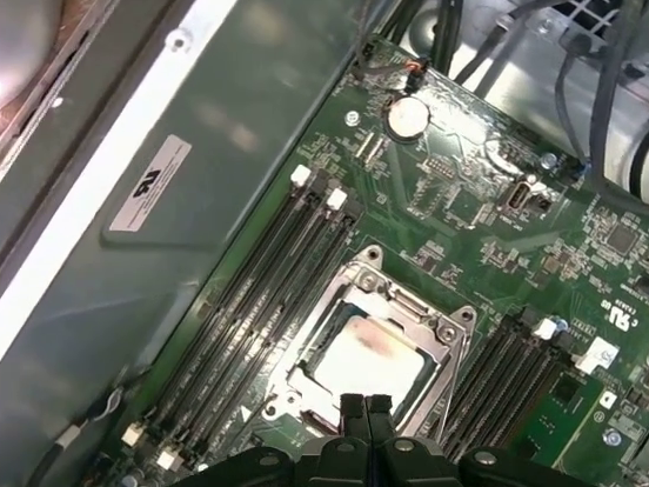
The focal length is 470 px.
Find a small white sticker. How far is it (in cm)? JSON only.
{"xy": [164, 166], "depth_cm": 12.8}
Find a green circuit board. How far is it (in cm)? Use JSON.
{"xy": [570, 259], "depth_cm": 23.2}
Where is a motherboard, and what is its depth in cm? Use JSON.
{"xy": [429, 259], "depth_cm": 23.4}
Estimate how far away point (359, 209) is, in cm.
21.8
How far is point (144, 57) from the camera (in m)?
0.088
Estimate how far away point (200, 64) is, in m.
0.091
